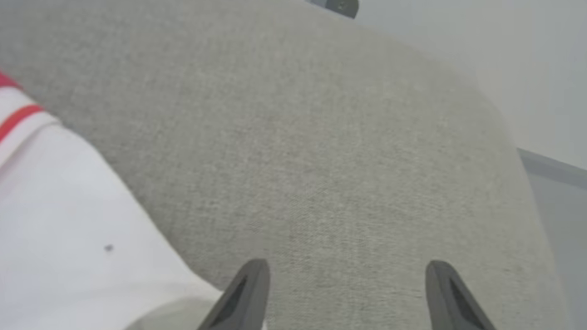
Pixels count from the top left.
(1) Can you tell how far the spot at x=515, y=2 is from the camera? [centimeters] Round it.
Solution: 49 cm
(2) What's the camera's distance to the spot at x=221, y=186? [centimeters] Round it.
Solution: 18 cm
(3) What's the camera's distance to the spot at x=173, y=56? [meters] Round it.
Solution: 0.22 m
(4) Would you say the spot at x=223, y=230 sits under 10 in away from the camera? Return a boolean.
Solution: true
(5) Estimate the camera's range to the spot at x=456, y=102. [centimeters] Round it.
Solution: 28 cm
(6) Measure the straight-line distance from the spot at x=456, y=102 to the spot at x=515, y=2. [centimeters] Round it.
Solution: 30 cm
